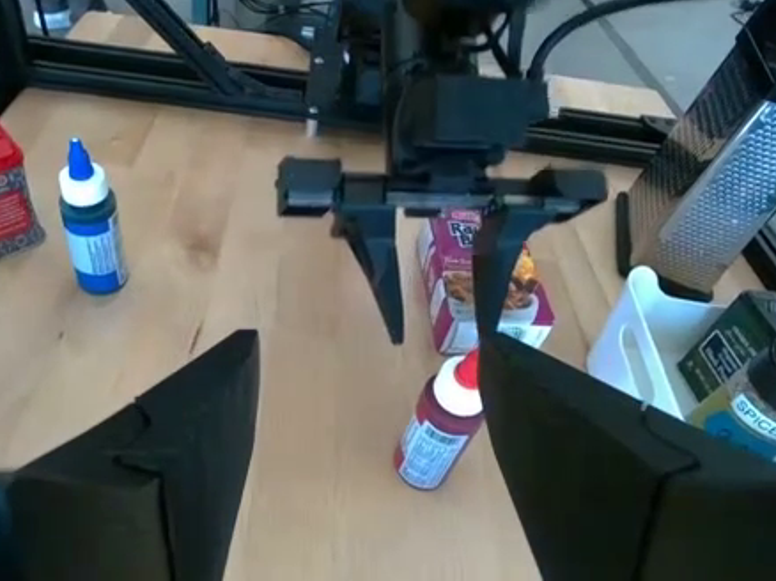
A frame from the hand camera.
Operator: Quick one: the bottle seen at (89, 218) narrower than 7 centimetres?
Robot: yes
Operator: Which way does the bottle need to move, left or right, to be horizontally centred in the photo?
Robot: right
